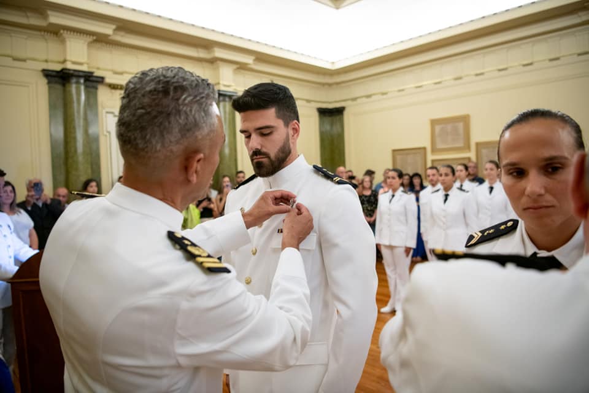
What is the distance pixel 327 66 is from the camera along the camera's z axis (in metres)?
10.0

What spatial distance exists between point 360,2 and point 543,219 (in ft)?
27.9

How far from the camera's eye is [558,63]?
7438 mm

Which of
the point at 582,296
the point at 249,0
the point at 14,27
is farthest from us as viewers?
the point at 249,0

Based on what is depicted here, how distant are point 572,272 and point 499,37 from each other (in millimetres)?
8997

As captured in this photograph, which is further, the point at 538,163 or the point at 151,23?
the point at 151,23

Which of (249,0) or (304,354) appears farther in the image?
(249,0)

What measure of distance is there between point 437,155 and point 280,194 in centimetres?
830

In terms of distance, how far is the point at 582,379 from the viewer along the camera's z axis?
49 centimetres

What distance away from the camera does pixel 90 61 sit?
22.8ft

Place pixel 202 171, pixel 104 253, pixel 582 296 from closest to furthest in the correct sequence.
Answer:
pixel 582 296 → pixel 104 253 → pixel 202 171

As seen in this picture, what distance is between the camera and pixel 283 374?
4.66ft

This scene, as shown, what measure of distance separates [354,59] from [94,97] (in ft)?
20.1

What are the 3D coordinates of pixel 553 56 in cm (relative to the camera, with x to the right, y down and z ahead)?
(510, -275, 747)

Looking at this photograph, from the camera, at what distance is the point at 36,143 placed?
6535 mm

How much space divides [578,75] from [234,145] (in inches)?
278

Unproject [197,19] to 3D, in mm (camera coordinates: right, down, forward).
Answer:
(-2033, -3688, 7922)

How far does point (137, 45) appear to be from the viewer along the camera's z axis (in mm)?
7398

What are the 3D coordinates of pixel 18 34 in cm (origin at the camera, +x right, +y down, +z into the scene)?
(-461, -272, 634)

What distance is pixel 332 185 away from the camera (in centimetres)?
163

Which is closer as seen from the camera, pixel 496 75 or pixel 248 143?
pixel 248 143

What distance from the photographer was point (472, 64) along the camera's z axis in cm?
845

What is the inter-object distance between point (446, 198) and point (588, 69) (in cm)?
453
